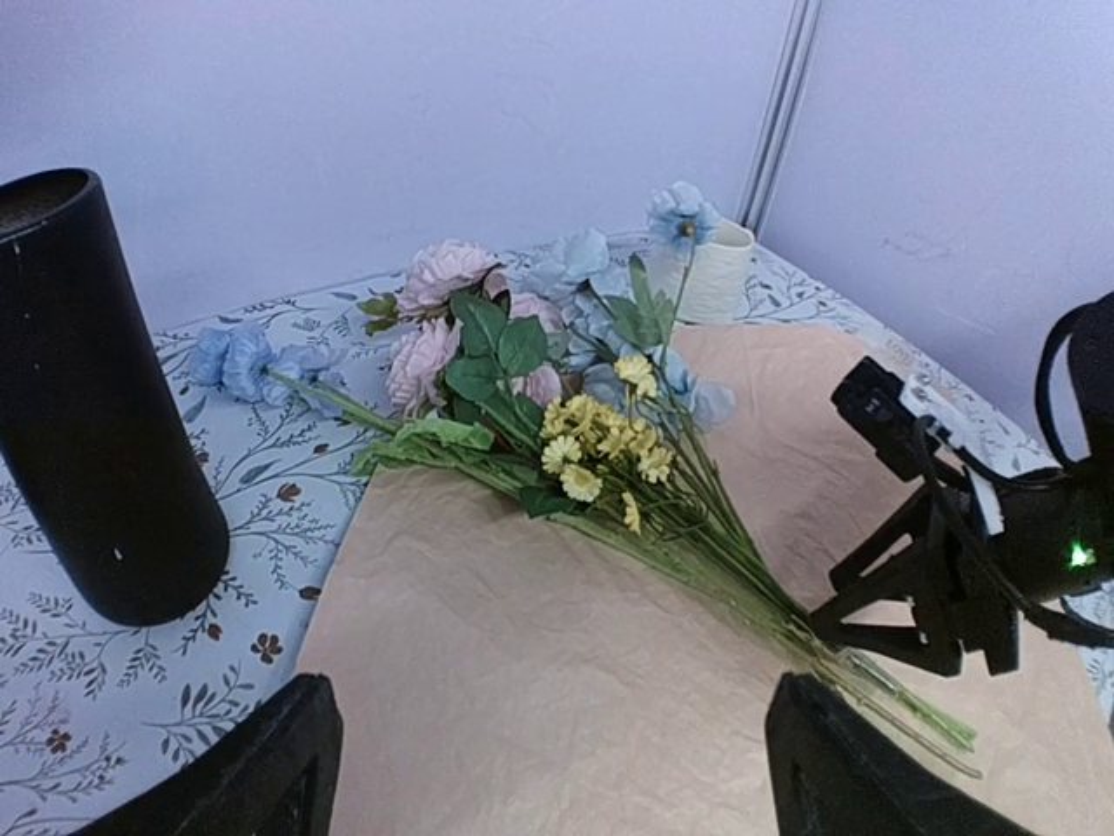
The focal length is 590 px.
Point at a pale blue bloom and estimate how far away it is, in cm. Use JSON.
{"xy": [683, 218], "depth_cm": 44.5}
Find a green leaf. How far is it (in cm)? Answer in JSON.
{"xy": [524, 343], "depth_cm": 36.9}
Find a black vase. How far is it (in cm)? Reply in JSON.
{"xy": [94, 444], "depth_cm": 18.3}
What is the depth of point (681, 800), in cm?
22.8
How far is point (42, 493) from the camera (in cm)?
17.9
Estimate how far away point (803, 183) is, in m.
0.739
